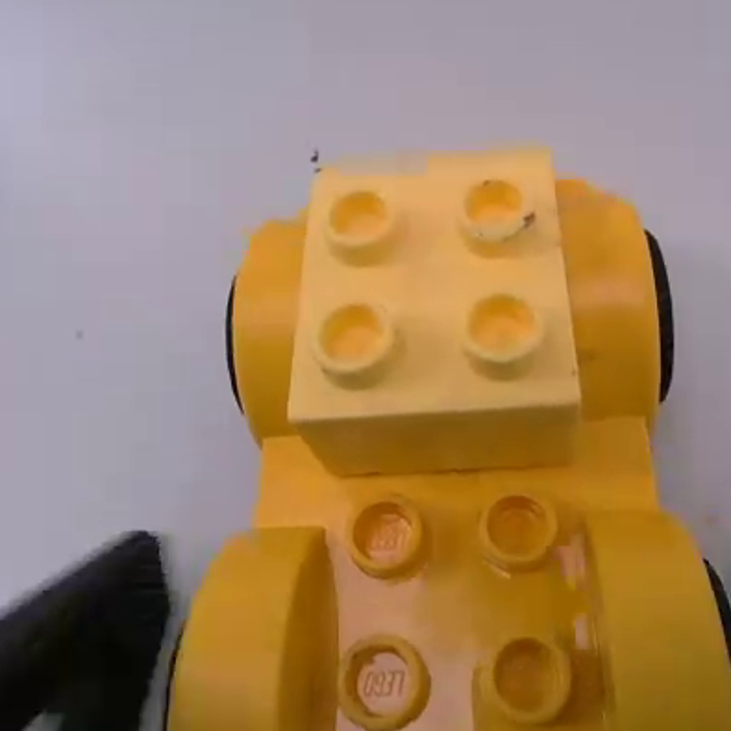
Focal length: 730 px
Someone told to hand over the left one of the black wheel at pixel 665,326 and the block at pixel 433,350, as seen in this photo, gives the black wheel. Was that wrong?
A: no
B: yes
B: yes
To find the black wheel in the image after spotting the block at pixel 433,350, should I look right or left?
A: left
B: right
B: right
